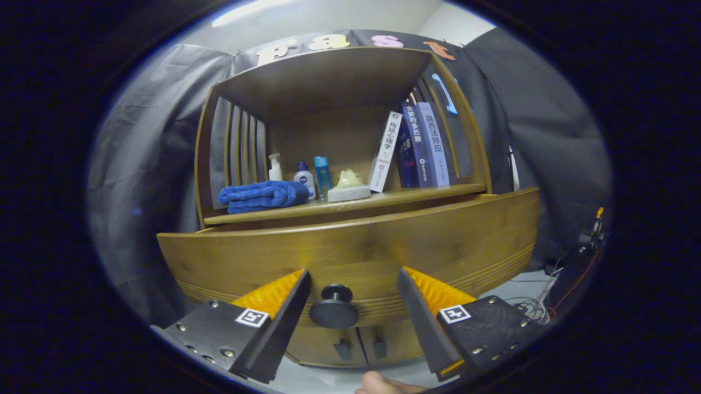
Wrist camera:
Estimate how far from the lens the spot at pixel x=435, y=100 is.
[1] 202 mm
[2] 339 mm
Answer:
2
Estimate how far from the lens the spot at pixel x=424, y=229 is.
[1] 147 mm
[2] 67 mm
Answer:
1
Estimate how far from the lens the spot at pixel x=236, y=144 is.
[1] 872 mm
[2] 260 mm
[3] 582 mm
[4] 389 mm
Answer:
4
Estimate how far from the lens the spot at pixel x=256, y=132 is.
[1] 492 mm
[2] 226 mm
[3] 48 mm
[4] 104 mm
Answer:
1
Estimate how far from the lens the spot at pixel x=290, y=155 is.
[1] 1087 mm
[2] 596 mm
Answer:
2
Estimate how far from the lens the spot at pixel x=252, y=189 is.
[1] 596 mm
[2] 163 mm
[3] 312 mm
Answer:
3
